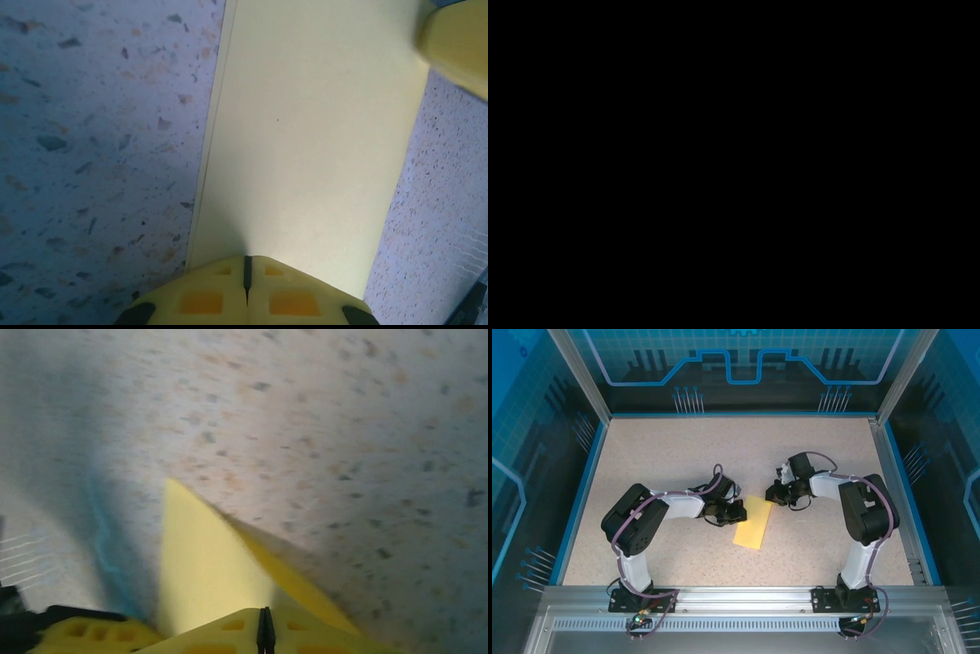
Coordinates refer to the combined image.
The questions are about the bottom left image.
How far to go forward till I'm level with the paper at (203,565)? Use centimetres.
3.8
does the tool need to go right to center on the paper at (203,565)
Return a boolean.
false
